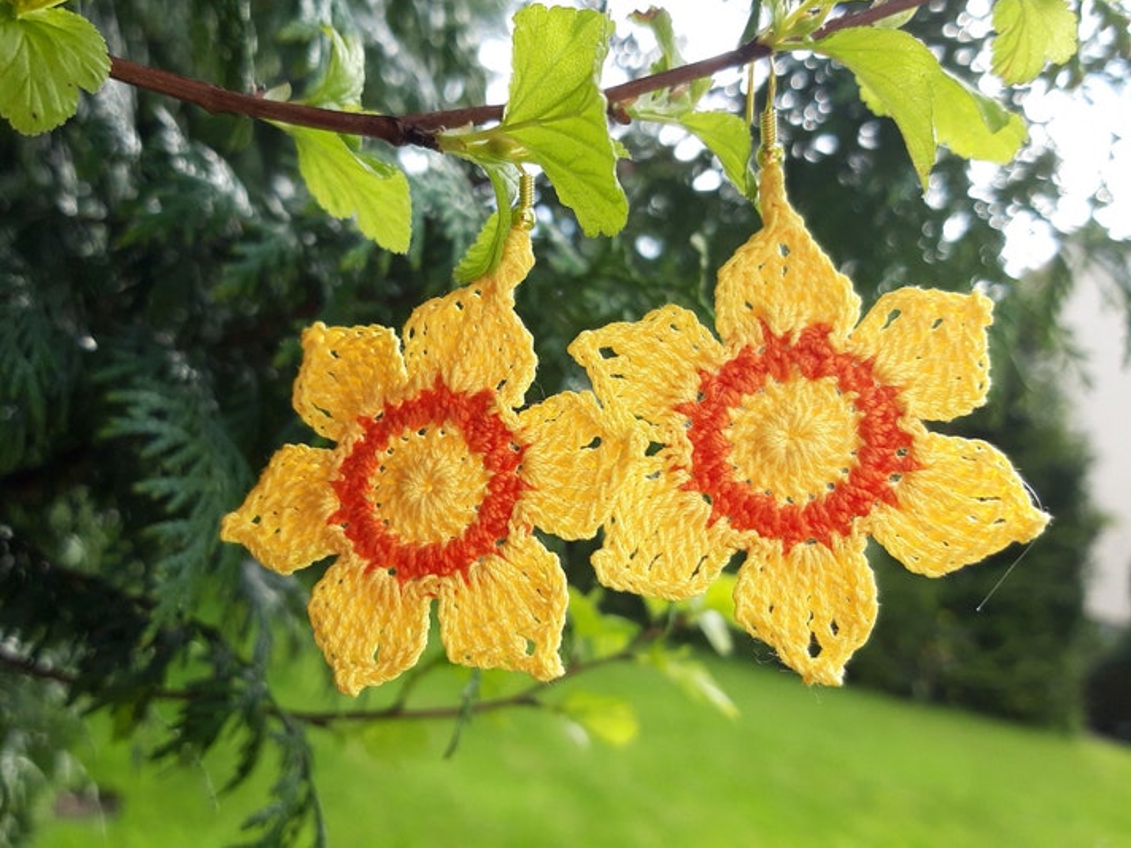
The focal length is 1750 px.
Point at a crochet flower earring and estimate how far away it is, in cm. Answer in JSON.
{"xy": [804, 443], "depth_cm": 24.5}
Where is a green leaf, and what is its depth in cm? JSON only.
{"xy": [566, 110], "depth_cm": 21.9}
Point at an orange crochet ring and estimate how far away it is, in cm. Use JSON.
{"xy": [844, 488], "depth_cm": 24.5}
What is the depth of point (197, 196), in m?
0.331
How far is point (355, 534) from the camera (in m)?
0.251
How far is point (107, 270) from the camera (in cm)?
35.8
